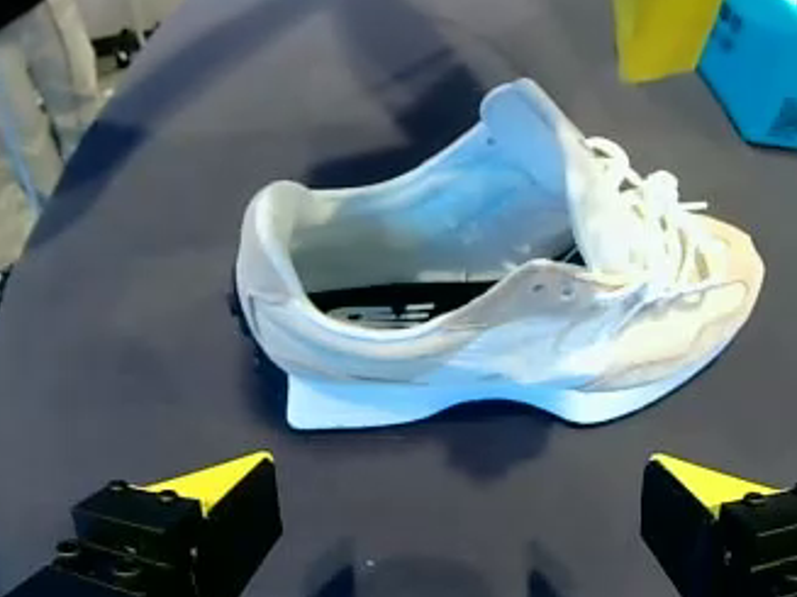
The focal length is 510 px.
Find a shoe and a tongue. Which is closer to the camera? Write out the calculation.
Shoe: pixel (544, 276), depth ≈ 18.6 cm
Tongue: pixel (530, 127), depth ≈ 21.1 cm
Comparison: 18.6 < 21.1
Closer to the camera: shoe
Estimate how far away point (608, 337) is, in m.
0.226
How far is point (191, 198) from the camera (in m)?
0.345
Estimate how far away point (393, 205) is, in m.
0.241
